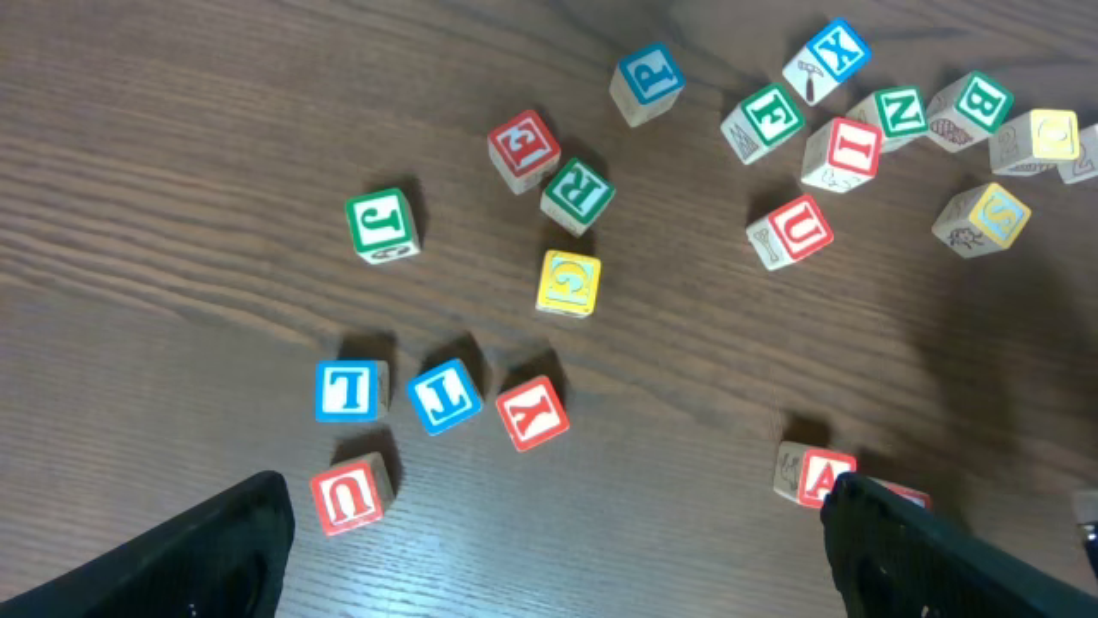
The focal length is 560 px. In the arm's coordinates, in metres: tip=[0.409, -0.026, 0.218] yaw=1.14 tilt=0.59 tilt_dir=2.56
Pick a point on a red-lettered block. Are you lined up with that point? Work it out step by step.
Red-lettered block: at (532, 411)
Where the gripper would land: (512, 421)
Gap right in the picture: about 0.010 m
Gap up in the picture: about 0.005 m
Picture right, in the arm's axes = (cos(yaw), sin(yaw)) = (cos(1.14), sin(1.14)) = (0.418, 0.909)
Picture up, in the arm's axes = (-sin(yaw), cos(yaw)) = (-0.909, 0.418)
Move = gap right * picture right + gap up * picture up = 0.010 * (0.418, 0.909) + 0.005 * (-0.909, 0.418) = (0.000, 0.011) m
Target = tip + move = (0.409, -0.026) + (0.000, 0.011) = (0.409, -0.015) m
Length of the move = sqrt(0.000^2 + 0.011^2) = 0.011 m
Lined up (within 0.02 m)? 0.011 < 0.02, so yes
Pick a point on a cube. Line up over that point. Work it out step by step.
Cube: at (982, 222)
Where the gripper would land: (512, 421)
Gap right in the picture: about 0.266 m
Gap up in the picture: about 0.111 m
Picture right, in the arm's axes = (cos(yaw), sin(yaw)) = (cos(1.14), sin(1.14)) = (0.418, 0.909)
Picture up, in the arm's axes = (-sin(yaw), cos(yaw)) = (-0.909, 0.418)
Move = gap right * picture right + gap up * picture up = 0.266 * (0.418, 0.909) + 0.111 * (-0.909, 0.418) = (0.010, 0.288) m
Target = tip + move = (0.409, -0.026) + (0.010, 0.288) = (0.419, 0.262) m
Length of the move = sqrt(0.010^2 + 0.288^2) = 0.288 m
Lined up already (within 0.02 m)? 0.288 >= 0.02, so no
